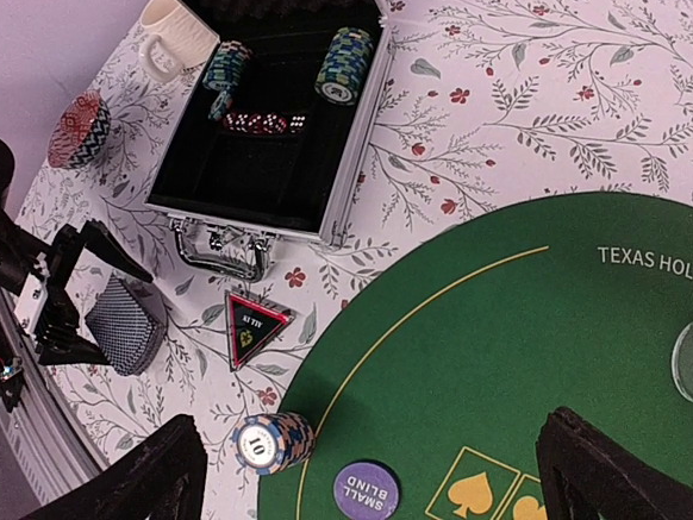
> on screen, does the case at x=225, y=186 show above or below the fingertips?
above
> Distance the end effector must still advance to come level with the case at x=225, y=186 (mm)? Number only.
282
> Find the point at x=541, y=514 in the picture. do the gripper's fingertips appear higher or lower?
higher
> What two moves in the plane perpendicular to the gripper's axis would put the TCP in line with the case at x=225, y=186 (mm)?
left by 130, down by 28
